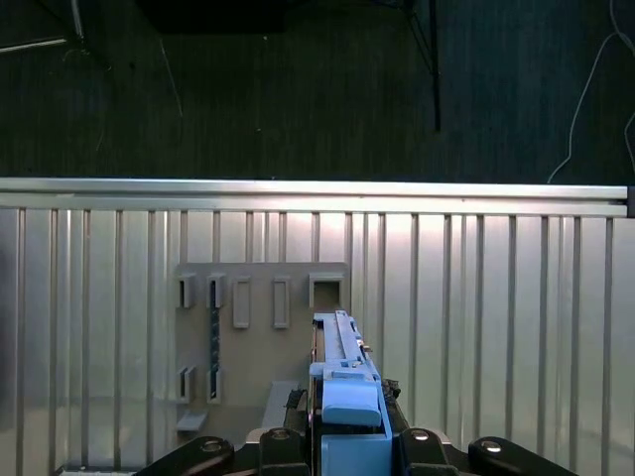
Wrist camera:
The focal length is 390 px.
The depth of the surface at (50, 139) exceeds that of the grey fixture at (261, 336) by 83.9 cm.
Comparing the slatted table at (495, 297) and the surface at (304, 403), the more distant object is the slatted table at (495, 297).
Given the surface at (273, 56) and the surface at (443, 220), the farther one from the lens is the surface at (273, 56).
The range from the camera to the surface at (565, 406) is 47.5 cm.
